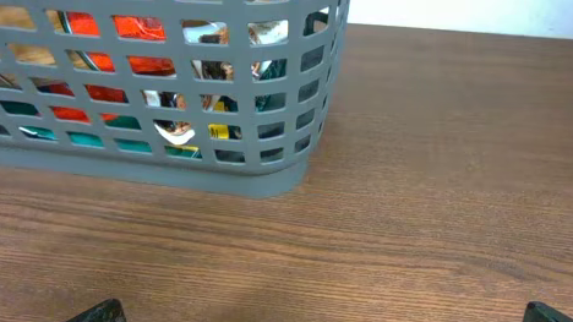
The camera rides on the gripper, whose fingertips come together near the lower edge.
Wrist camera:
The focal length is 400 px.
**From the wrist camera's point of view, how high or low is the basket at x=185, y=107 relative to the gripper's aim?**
7 mm up

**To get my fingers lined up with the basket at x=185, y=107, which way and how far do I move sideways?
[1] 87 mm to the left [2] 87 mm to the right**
1

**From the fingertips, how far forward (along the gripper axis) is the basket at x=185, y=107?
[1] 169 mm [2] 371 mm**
1

